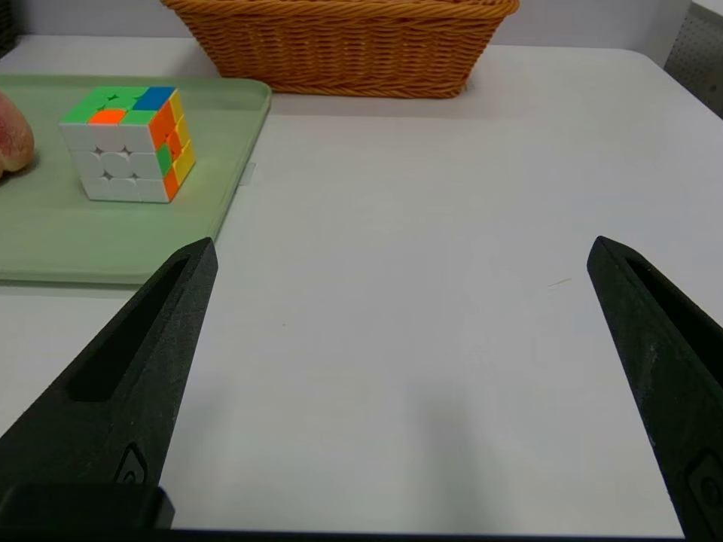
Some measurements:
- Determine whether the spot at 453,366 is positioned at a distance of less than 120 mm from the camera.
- No.
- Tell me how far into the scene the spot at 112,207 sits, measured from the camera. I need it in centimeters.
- 31.5 cm.
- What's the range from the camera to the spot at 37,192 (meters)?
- 0.327 m.
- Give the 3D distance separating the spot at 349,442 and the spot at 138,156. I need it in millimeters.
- 214 mm.
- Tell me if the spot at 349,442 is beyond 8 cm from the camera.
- Yes.
